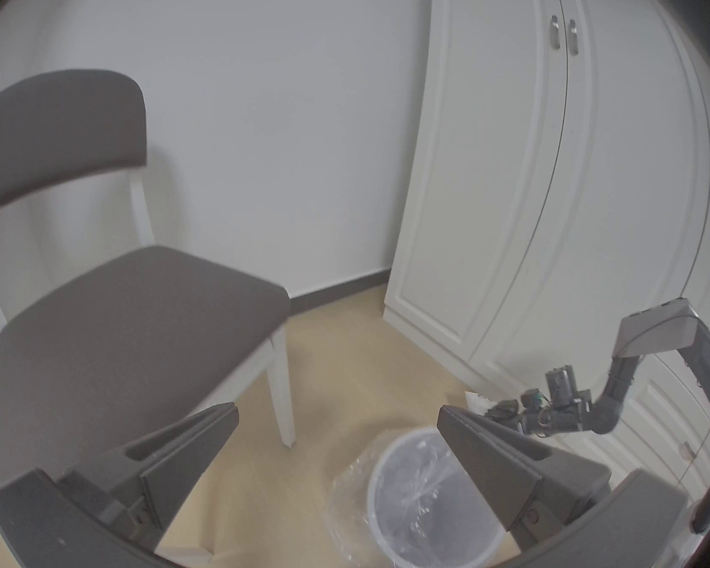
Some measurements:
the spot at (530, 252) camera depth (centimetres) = 46
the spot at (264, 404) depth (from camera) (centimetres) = 53
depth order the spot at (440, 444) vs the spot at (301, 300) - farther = spot at (301, 300)
